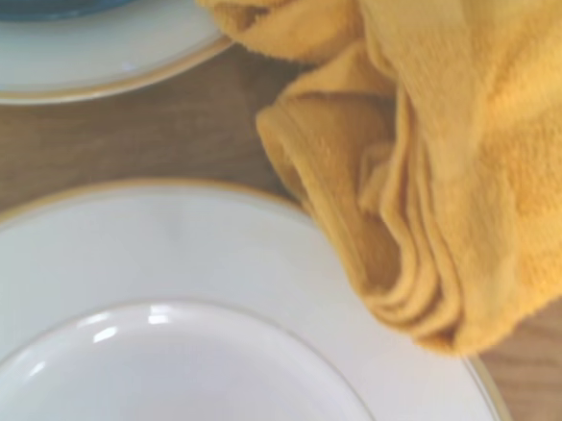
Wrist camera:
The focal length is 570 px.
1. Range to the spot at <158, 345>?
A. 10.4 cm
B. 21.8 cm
B
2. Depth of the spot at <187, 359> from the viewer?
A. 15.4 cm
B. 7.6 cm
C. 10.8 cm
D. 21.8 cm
D
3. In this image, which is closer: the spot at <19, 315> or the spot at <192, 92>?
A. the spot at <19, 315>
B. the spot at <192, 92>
A
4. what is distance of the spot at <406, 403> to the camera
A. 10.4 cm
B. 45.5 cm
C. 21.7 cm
C
